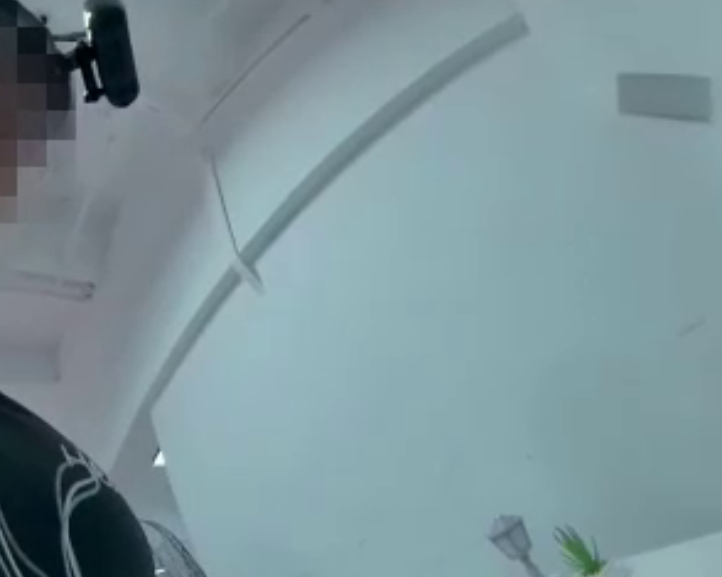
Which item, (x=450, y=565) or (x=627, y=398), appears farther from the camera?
(x=450, y=565)

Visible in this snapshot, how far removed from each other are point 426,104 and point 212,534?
1.75 meters

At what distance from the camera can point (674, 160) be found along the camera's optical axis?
2.235 ft

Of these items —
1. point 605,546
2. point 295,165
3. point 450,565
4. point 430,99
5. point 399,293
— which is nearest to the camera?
point 605,546

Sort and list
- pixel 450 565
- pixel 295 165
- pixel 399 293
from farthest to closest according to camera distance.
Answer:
pixel 295 165 > pixel 399 293 > pixel 450 565

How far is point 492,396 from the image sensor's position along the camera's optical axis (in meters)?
0.80

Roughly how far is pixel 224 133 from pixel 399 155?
106.7cm

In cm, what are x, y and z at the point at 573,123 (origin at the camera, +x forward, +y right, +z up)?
(87.0, 49.6, 45.9)

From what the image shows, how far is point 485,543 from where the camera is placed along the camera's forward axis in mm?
709

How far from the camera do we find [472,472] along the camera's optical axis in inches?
30.63

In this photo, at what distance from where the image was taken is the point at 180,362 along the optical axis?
1.75 meters

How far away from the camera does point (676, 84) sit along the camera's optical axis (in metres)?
0.63

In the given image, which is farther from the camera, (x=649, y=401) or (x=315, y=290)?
(x=315, y=290)

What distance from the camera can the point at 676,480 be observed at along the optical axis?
484mm

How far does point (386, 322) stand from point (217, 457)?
0.93 meters

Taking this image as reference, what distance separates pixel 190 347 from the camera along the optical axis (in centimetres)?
171.5

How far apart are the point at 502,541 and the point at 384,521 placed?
47.6 cm

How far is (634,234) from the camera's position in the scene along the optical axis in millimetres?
694

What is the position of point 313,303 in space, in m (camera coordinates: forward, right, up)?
(1.250, -0.149, -0.044)

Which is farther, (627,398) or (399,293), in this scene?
(399,293)

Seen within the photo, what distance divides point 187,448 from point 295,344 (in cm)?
80.9

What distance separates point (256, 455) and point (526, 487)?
953mm

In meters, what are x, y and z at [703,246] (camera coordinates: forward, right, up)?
(0.588, 0.692, 0.144)
